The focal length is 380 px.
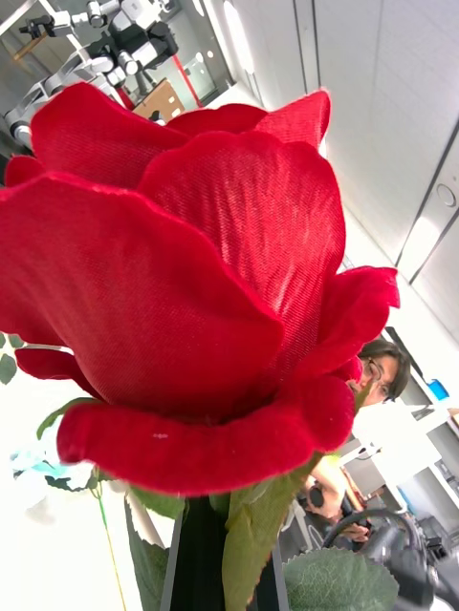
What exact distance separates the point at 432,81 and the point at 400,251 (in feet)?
8.235

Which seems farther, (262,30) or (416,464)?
(262,30)

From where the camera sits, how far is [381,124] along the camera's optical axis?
3638 mm

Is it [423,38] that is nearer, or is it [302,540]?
[423,38]

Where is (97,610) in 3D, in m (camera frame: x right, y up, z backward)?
(-0.143, -0.335, -0.406)

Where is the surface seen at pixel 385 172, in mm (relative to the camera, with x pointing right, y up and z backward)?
(1728, 1462, -4068)

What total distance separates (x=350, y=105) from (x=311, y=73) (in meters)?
0.748

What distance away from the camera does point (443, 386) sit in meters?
4.860

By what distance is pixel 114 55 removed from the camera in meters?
2.284

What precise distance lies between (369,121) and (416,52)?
1.081 metres

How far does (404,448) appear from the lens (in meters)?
2.764

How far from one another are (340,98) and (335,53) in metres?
0.477

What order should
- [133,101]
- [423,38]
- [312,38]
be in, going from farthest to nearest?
1. [133,101]
2. [312,38]
3. [423,38]

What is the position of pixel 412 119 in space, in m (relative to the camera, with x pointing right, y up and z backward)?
(1.576, 1.589, -3.160)

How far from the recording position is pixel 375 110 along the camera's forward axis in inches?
140.73

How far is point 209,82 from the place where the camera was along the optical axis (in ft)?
21.407

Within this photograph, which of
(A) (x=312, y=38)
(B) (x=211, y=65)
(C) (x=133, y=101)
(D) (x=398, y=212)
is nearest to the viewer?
(A) (x=312, y=38)

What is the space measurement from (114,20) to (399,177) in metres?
2.996

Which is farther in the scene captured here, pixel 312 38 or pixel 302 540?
pixel 312 38

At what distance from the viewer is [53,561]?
396 millimetres

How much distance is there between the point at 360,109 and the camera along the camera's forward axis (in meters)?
3.812

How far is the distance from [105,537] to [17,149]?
267.1 centimetres

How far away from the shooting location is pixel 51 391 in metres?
0.548
